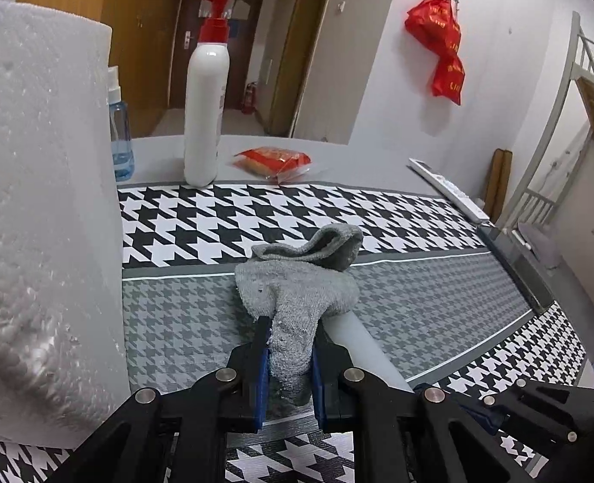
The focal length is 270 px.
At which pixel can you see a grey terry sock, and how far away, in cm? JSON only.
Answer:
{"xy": [300, 296], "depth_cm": 12.7}

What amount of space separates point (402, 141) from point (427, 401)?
153.4 cm

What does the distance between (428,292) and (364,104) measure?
3.976ft

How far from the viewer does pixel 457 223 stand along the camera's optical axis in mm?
341

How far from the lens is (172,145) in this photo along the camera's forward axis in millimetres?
328

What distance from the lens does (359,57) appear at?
111.2cm

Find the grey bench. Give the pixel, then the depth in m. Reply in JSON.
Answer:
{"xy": [351, 158], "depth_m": 0.421}

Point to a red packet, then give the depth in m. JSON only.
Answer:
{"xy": [276, 162], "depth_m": 0.290}

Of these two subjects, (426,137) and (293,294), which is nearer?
(293,294)

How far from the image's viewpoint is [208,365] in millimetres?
128

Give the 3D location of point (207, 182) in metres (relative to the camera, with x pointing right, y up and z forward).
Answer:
(-0.092, 0.062, 0.260)

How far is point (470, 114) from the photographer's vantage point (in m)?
1.316

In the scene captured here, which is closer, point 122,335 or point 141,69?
point 122,335

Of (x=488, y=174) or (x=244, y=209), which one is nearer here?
(x=244, y=209)

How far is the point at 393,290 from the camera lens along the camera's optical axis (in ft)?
0.671

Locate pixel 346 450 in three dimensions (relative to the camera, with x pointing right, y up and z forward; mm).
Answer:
(27, -108, 105)

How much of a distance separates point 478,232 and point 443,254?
0.127 metres

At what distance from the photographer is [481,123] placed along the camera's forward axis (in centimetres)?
138.5

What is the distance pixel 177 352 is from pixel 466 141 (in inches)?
77.65

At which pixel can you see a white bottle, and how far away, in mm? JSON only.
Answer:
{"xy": [206, 106], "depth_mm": 206}

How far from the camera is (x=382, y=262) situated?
0.752ft
